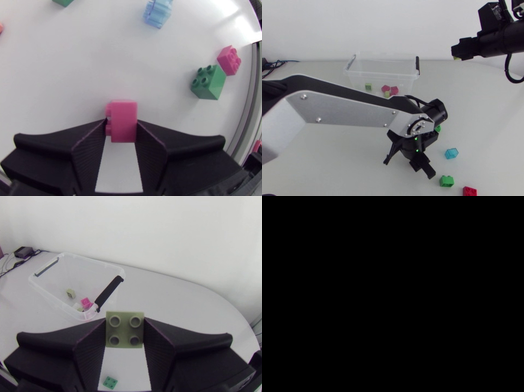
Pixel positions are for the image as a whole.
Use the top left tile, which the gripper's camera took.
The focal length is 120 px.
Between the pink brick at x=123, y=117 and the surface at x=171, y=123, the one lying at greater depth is the surface at x=171, y=123.
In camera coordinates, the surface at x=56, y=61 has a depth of 10.8 cm.
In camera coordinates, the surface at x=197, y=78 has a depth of 12.5 cm.
